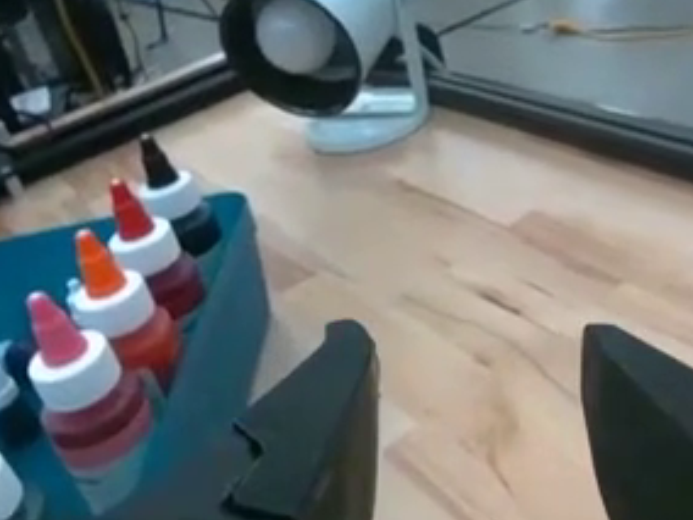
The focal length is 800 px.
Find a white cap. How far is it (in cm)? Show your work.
Location: (79, 382)
Opposite edges: (38, 392), (112, 355)
Size in pixels = √((112 − 38)² + (392 − 355)²) = 83 px
True size ≈ 2.6 cm
Depth = focal length × true size / size in pixels = 800 × 2.6 / 83 = 25.1 cm
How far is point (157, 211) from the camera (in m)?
0.382
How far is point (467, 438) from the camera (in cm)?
33.4
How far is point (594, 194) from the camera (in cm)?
48.3
